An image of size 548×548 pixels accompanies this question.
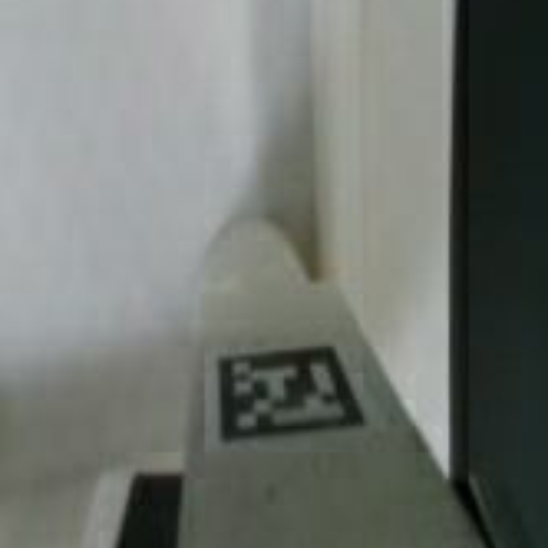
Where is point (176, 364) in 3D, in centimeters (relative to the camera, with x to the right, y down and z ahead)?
(-2.7, 1.4, 14.6)

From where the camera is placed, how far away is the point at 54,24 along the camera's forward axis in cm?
12.7

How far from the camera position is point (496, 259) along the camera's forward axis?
0.16 meters

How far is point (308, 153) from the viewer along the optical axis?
141mm

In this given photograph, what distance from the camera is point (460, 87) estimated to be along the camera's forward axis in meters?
0.15

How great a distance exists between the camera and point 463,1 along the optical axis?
142 mm

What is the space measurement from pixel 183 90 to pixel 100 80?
2.1 cm

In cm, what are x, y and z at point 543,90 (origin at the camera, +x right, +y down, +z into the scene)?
(7.7, -3.0, 15.1)

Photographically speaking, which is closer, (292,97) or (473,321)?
(292,97)

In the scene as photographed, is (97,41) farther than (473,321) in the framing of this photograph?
No

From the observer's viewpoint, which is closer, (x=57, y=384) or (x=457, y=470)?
(x=57, y=384)

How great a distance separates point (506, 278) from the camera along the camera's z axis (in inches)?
6.27

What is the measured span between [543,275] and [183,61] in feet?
0.37

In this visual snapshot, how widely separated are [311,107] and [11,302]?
0.277 ft

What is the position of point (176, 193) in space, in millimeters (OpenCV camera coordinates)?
(-26, -12, 138)

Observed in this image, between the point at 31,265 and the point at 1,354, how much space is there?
0.053 ft

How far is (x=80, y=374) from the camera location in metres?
0.14

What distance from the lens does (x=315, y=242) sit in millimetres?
145

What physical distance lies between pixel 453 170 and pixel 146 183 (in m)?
0.09

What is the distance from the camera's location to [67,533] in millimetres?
133
